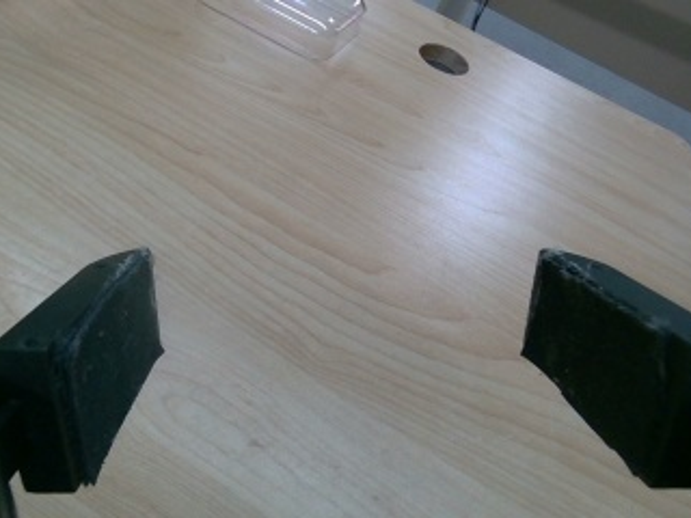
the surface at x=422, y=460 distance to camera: 228 mm
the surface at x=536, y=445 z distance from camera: 248 mm
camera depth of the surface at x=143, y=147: 306 mm
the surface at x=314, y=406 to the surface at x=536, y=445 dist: 118 mm
